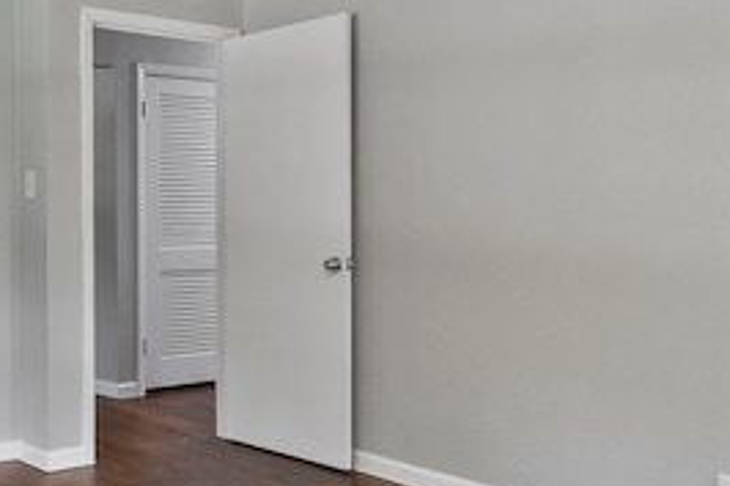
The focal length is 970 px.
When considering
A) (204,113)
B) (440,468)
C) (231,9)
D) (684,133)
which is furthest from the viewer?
(204,113)

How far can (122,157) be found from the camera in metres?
6.28

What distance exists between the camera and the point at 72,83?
426cm

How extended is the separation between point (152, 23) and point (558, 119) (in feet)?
6.46

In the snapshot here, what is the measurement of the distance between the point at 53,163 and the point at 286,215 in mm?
1123

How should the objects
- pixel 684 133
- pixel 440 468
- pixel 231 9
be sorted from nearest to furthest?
pixel 684 133, pixel 440 468, pixel 231 9

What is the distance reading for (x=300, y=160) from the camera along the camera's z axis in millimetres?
4554

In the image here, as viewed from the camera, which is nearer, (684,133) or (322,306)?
(684,133)

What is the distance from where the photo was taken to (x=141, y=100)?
20.4 ft

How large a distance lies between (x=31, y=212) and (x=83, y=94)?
59 cm

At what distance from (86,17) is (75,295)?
1.28 metres

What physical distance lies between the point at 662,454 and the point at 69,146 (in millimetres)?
2663

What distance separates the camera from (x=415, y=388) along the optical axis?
13.9ft

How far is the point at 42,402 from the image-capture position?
13.8 feet

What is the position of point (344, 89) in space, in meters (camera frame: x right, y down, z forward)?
(-0.11, -0.68, 4.40)

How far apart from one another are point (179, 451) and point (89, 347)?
0.75 meters

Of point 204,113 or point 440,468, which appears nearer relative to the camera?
point 440,468

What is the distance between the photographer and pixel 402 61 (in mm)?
4289

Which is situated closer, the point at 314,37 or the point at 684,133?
the point at 684,133

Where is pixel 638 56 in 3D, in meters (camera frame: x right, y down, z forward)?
(0.90, -0.64, 3.60)

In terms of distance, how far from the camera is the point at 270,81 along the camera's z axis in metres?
4.67

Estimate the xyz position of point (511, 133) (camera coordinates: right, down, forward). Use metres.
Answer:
(0.53, -0.42, 3.94)

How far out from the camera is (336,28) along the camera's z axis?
14.5ft
